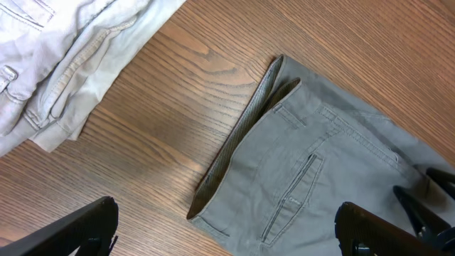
gap fingertips the grey shorts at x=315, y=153	9.8 inches.
